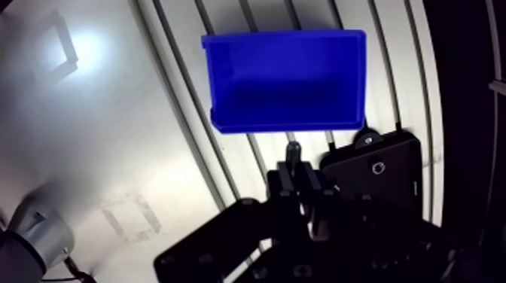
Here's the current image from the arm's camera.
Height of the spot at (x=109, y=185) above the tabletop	0.0 cm
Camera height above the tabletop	34.6 cm
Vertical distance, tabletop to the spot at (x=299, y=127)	6.0 cm
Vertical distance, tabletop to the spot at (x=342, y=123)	6.5 cm
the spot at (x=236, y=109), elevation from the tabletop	2.4 cm
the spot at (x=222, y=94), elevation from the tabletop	1.8 cm
